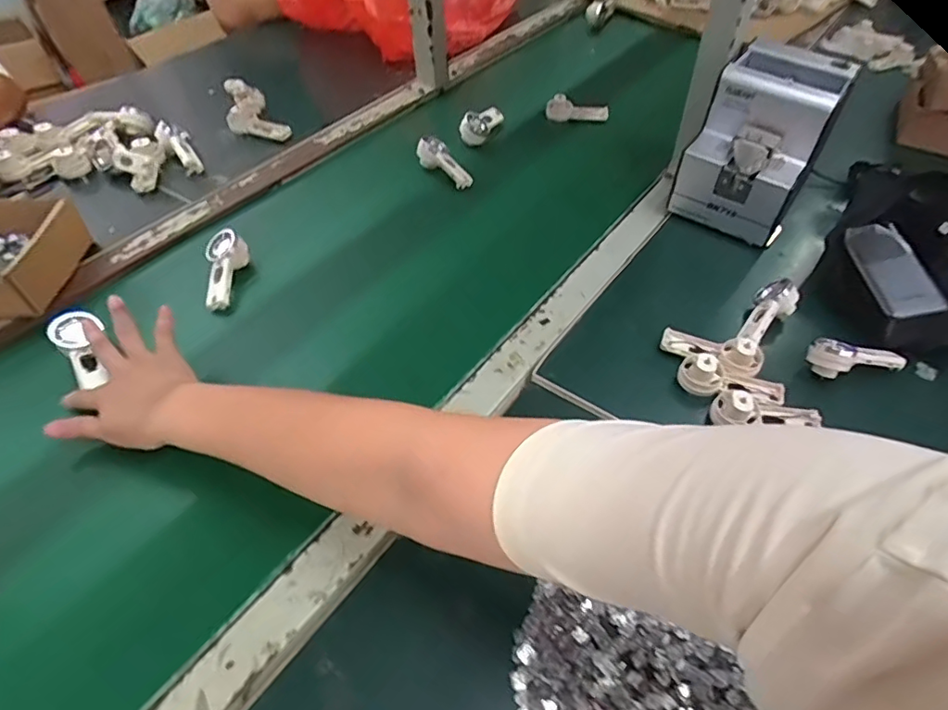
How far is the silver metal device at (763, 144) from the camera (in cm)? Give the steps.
Endpoints: (804, 48), (715, 230)
Physical size ≈ 25.4 cm
Size in pixels = √((804 − 715)² + (230 − 48)²) = 203 px
Focal length ≈ 560 px
Depth = focal length × physical size / size in pixels = 560 × 25.4 / 203 = 70.1 cm
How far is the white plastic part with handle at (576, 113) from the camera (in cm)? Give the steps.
Endpoints: (546, 104), (607, 120)
Physical size ≈ 9.7 cm
Size in pixels = √((607 − 546)² + (120 − 104)²) = 63 px
Depth = focal length × physical size / size in pixels = 560 × 9.7 / 63 = 86.2 cm
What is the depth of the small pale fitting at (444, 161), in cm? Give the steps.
Endpoints: (421, 137), (464, 190)
Physical size ≈ 9.1 cm
Size in pixels = √((464 − 421)² + (190 − 137)²) = 68 px
Depth = focal length × physical size / size in pixels = 560 × 9.1 / 68 = 74.9 cm
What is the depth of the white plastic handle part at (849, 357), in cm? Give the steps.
Endpoints: (807, 348), (903, 369)
Physical size ≈ 9.5 cm
Size in pixels = √((903 − 807)² + (369 − 348)²) = 98 px
Depth = focal length × physical size / size in pixels = 560 × 9.5 / 98 = 54.3 cm
